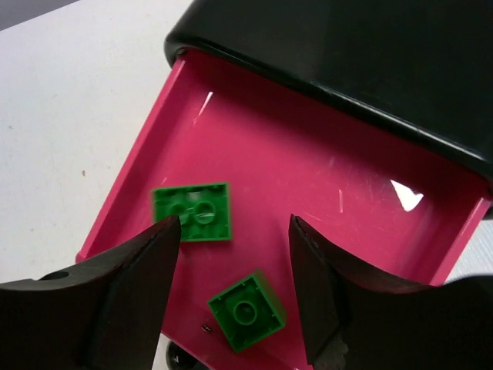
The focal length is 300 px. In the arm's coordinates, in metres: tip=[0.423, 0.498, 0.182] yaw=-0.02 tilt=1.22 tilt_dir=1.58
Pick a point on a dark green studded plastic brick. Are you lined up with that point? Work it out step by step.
Dark green studded plastic brick: at (201, 206)
Going straight down, the gripper lands at: (240, 236)
Error right in the picture ≈ -0.021 m
Error up in the picture ≈ 0.015 m
Picture right, in the arm's axes = (cos(yaw), sin(yaw)) = (cos(-0.02), sin(-0.02)) = (1.000, -0.020)
Picture up, in the arm's axes = (-sin(yaw), cos(yaw)) = (0.020, 1.000)
Move = error right × picture right + error up × picture up = -0.021 × (1.000, -0.020) + 0.015 × (0.020, 1.000) = (-0.021, 0.015) m
New position = tip + move = (0.423, 0.498) + (-0.021, 0.015) = (0.402, 0.513) m
Length of the move = √((-0.021)² + 0.015²) = 0.026 m
Lined up (within 0.02 m)? 0.026 ≥ 0.02, so no
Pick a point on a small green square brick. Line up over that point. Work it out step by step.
Small green square brick: at (249, 311)
Going straight down, the gripper lands at: (240, 236)
Error right in the picture ≈ 0.006 m
Error up in the picture ≈ -0.042 m
Picture right, in the arm's axes = (cos(yaw), sin(yaw)) = (cos(-0.02), sin(-0.02)) = (1.000, -0.020)
Picture up, in the arm's axes = (-sin(yaw), cos(yaw)) = (0.020, 1.000)
Move = error right × picture right + error up × picture up = 0.006 × (1.000, -0.020) + (-0.042) × (0.020, 1.000) = (0.005, -0.042) m
New position = tip + move = (0.423, 0.498) + (0.005, -0.042) = (0.428, 0.456) m
Length of the move = √(0.005² + (-0.042)²) = 0.042 m
Lined up already (within 0.02 m)? 0.042 ≥ 0.02, so no
